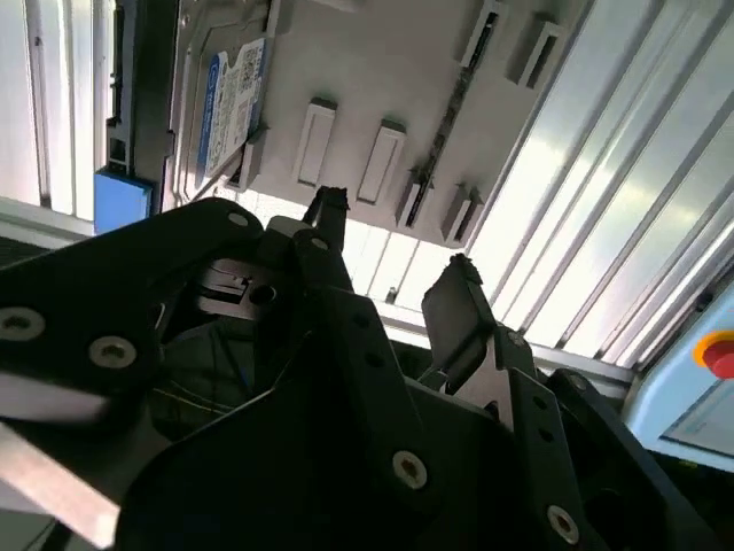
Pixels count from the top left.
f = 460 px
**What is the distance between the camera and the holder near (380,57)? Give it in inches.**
Approximately 10.9 inches

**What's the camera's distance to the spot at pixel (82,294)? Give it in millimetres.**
Approximately 68 millimetres

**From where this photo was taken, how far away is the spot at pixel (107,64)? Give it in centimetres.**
Approximately 29.3 centimetres

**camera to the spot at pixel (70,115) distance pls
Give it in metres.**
Approximately 0.311 metres

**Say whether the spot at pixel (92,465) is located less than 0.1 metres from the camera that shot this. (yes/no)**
Yes

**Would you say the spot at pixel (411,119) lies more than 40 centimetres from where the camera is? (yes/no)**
No

